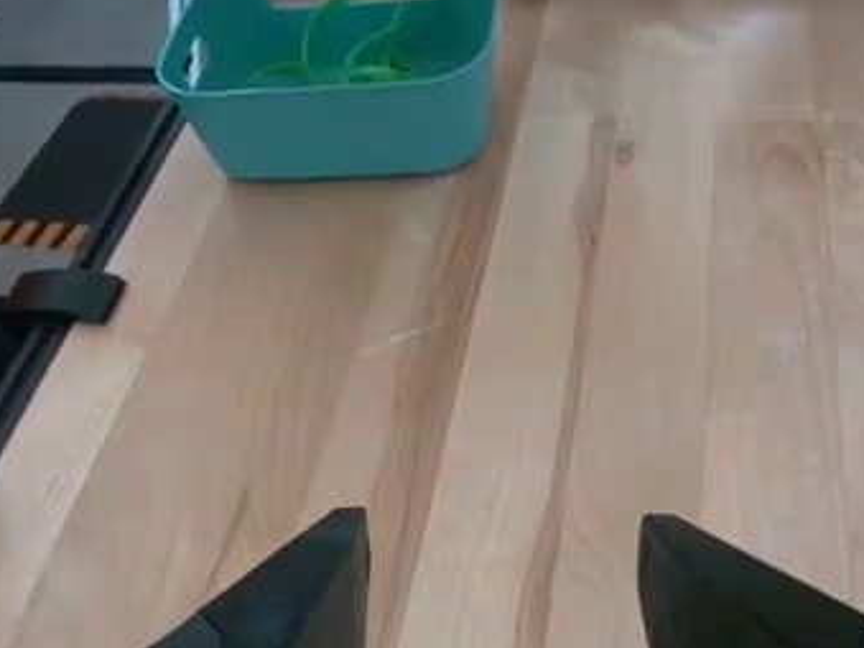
**Question:** I want to touch the green-filled teal basket at (330, 93). How should I move, in my own frame?
**Answer:** 55 mm to the left, 56 mm up, 277 mm forward

